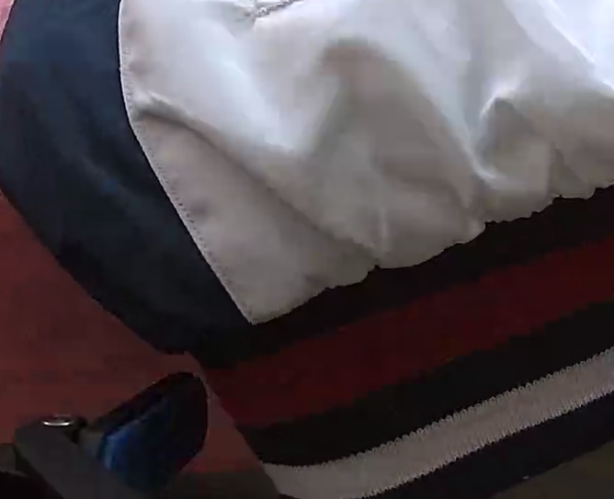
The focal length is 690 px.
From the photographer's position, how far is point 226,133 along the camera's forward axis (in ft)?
0.375

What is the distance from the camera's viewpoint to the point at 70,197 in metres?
0.122

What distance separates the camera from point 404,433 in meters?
0.118

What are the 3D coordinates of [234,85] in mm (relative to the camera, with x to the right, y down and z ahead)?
(-13, -28, 118)

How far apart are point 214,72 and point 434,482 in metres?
0.084

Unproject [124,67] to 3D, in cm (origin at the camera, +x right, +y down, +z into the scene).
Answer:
(-3.7, -3.5, 13.0)

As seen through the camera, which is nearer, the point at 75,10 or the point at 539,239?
the point at 539,239

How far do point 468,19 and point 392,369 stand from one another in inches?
2.45

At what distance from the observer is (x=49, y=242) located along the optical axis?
4.88 inches

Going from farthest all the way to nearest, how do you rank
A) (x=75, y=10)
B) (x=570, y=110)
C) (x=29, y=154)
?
(x=75, y=10), (x=29, y=154), (x=570, y=110)

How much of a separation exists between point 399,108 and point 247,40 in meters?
0.033

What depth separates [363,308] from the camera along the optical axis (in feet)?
0.375

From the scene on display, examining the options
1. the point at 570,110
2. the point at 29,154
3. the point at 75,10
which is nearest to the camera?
the point at 570,110

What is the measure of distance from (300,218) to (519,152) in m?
0.037

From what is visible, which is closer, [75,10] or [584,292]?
[584,292]

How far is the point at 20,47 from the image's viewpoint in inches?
5.84

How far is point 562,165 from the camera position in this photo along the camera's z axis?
4.13 inches

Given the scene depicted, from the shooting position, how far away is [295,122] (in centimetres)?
11.2

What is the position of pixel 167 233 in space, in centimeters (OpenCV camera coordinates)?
(-2.4, -0.3, 11.6)

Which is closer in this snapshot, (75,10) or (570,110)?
(570,110)

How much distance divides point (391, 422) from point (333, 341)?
18 mm

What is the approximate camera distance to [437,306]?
0.373 feet

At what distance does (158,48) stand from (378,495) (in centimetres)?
9.4
